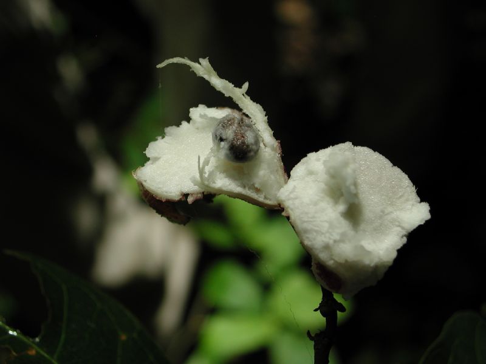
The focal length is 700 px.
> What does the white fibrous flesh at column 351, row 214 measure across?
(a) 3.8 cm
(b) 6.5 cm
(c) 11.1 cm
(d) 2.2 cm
d
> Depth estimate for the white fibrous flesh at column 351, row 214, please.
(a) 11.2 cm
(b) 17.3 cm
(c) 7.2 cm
a
